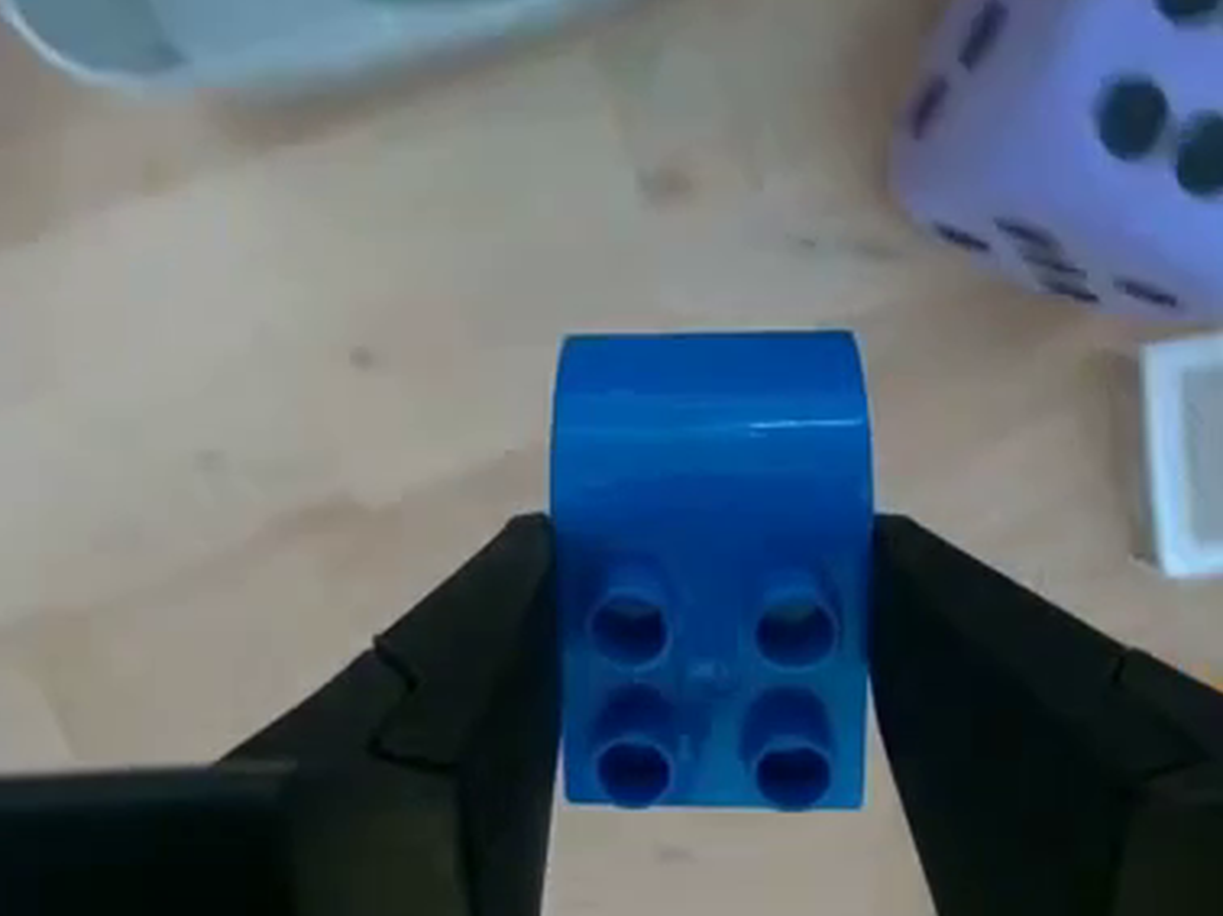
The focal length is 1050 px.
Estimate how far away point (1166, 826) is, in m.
0.054
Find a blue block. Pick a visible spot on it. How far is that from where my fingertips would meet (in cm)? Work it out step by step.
Where the fingertips would meet: pixel (714, 553), depth ≈ 11.0 cm
Blue block: pixel (713, 441), depth ≈ 9.8 cm
Ahead = object depth - fingertip depth = 9.8 - 11.0 = -1.2 cm
Right of the fingertips ≈ -0.1 cm
Down from the fingertips ≈ -1.2 cm
Distance = sqrt(ahead^2 + right^2 + down^2) = sqrt((-1.2)^2 + (-0.1)^2 + (-1.2)^2) = 1.7 cm
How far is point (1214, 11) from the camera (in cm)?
21.0
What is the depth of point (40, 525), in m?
0.271
